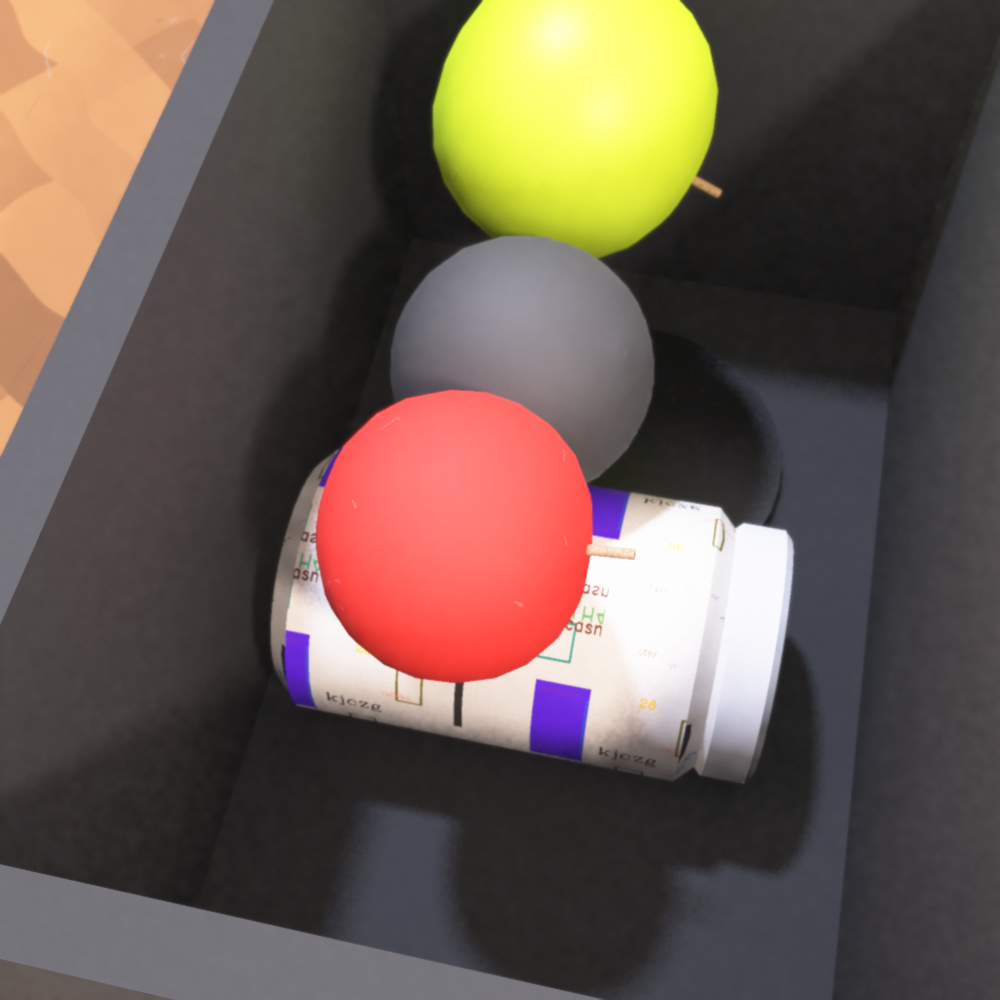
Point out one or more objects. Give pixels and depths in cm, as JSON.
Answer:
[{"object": "ball", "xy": [532, 341], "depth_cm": 31.0}]

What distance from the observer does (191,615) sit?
32.8 cm

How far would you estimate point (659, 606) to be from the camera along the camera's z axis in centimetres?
33.4

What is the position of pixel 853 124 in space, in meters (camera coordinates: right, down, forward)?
(0.105, -0.111, 0.401)

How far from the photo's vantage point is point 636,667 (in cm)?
33.4

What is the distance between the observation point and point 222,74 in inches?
11.76

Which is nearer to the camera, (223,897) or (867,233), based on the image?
(223,897)

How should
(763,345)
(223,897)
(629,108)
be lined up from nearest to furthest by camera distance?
(629,108), (223,897), (763,345)

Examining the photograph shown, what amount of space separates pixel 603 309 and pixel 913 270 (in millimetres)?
173

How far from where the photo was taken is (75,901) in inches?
8.24

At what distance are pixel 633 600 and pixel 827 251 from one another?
17.5 centimetres

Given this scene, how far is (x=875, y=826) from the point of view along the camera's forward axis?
0.340 meters

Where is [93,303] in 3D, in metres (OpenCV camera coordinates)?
(-0.080, -0.039, 0.268)

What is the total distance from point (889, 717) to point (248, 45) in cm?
22.6

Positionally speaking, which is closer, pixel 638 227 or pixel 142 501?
pixel 142 501

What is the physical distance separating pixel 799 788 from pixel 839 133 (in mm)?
194

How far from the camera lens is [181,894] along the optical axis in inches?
14.14

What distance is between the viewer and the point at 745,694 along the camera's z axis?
1.094 feet
